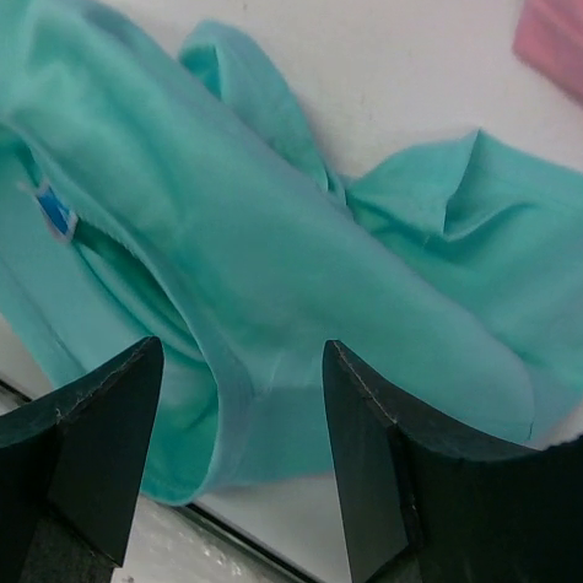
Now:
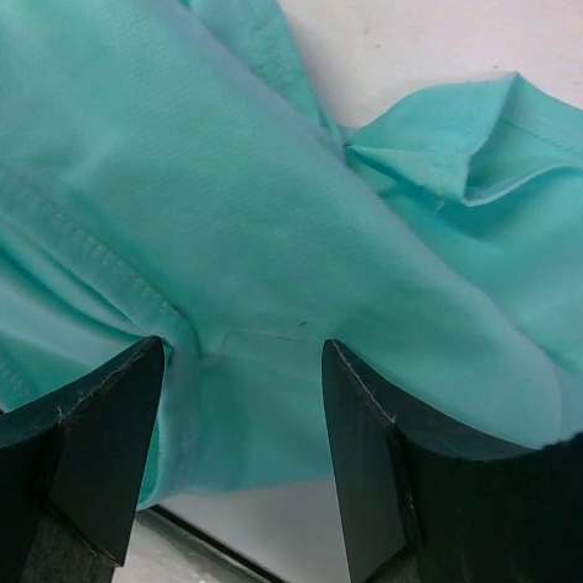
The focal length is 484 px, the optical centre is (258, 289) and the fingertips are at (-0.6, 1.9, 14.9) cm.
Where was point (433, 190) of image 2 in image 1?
[420, 228]
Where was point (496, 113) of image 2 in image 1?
[464, 165]
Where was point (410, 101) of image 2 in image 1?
[397, 158]
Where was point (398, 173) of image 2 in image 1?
[391, 215]
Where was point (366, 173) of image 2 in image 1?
[365, 216]
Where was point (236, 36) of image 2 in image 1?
[259, 116]
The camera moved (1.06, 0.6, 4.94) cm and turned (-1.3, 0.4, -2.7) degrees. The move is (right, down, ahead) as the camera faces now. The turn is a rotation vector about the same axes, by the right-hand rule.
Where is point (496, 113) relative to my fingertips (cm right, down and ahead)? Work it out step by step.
Same point in image 1: (464, 165)
Lens distortion: small
Without the rotation = (464, 165) rotated by (1.3, -0.4, 2.7) degrees = (467, 163)
Parallax in y = 163 - 113 = 50 px
Pixels from centre = 163 - 289 = -126 px
Depth = (focal length × move down - pixels from centre × move ahead) / parallax = (484 × 0.6 - (-126) × 4.94) / 50 = (290.4 - (-622.44)) / 50 = 912.84 / 50 = 18.3 cm
Right of the camera ≈ 9.2 cm
Down from the camera ≈ -6.7 cm
Offset = (right, down, depth) - fingertips = (9.2, -6.7, 18.3) - (-0.6, 1.9, 14.9) = (9.8, -8.6, 3.4) cm
Between the fingers? no
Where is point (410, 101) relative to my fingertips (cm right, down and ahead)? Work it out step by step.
Same point in image 1: (397, 158)
Lens distortion: small
Without the rotation = (397, 158) rotated by (1.3, -0.4, 2.7) degrees = (401, 153)
Parallax in y = 153 - 101 = 52 px
Pixels from centre = 153 - 289 = -136 px
Depth = (focal length × move down - pixels from centre × move ahead) / parallax = (484 × 0.6 - (-136) × 4.94) / 52 = (290.4 - (-671.84)) / 52 = 962.24 / 52 = 18.5 cm
Right of the camera = (x - centre x) × depth / focal length = (410 - 258) × 18.5 / 484 = 5.8 cm
Down from the camera = (y - centre y) × depth / focal length = (101 - 289) × 18.5 / 484 = -7.2 cm
Offset = (right, down, depth) - fingertips = (5.8, -7.2, 18.5) - (-0.6, 1.9, 14.9) = (6.4, -9.1, 3.6) cm
Between the fingers? no
